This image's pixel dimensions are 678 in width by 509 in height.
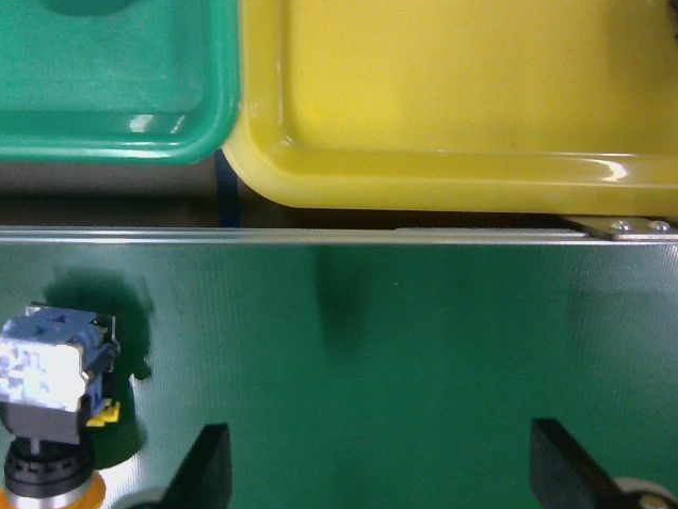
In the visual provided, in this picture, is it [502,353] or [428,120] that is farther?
[428,120]

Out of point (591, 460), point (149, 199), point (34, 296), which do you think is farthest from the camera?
point (149, 199)

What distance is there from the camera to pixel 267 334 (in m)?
0.188

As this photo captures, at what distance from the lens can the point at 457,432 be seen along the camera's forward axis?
199mm

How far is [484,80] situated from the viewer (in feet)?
0.751

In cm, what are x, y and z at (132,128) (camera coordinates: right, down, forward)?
(-9.0, -5.5, 21.7)

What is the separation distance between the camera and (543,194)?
21.7 cm

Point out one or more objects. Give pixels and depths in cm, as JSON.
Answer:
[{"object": "yellow button", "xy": [45, 415], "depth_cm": 17.0}]

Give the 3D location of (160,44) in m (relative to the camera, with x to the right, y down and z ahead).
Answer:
(-0.080, -0.094, 0.221)

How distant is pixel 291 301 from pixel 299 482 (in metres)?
0.079

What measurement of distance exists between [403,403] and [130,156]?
0.150 meters

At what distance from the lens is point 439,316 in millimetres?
187

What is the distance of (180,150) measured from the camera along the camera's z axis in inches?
8.03

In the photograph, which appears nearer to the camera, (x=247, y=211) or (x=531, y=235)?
(x=531, y=235)

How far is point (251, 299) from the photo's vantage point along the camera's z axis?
18.4 cm

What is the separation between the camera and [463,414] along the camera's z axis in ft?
0.646

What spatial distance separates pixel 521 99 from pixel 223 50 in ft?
0.446
